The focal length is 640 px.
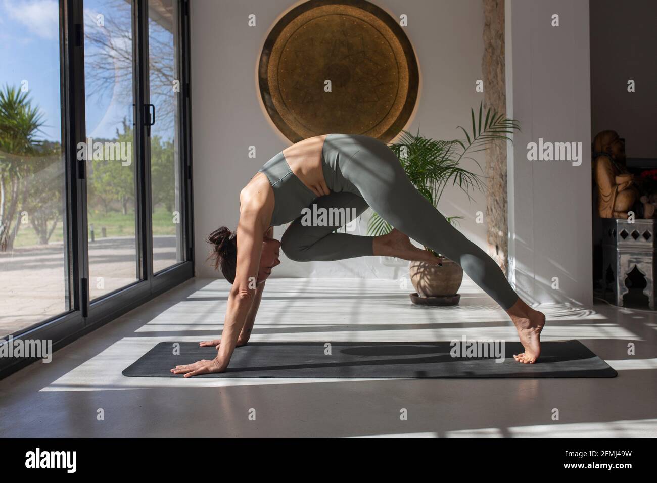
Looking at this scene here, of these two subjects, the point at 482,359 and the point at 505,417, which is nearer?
the point at 505,417

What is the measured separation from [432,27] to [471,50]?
399mm

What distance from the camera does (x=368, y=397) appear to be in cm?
236

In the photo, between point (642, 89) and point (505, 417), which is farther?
point (642, 89)

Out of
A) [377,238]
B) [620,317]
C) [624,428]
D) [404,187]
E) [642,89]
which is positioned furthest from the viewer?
[642,89]

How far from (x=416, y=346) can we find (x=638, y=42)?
3460 mm

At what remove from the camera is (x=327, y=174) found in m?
2.67

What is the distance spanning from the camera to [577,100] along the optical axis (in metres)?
4.23

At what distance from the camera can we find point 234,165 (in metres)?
5.77

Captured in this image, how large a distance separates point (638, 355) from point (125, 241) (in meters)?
3.09

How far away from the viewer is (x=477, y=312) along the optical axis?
13.5ft

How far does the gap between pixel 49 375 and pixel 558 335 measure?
8.19ft

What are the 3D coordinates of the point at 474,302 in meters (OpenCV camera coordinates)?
(1.03, 0.43, 4.51)

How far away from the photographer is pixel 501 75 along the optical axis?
4.76 m

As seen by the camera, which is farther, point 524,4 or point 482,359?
point 524,4

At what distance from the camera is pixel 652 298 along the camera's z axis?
404 cm

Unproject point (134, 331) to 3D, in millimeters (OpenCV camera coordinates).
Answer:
(-1092, 506, 3600)

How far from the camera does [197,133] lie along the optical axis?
5.77 metres

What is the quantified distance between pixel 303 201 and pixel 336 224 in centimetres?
31

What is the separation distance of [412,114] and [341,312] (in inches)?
87.4

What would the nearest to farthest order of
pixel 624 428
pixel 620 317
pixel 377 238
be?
pixel 624 428, pixel 377 238, pixel 620 317

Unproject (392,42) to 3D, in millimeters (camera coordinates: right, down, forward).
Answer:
(560, -1727, 5547)

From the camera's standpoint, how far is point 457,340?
129 inches
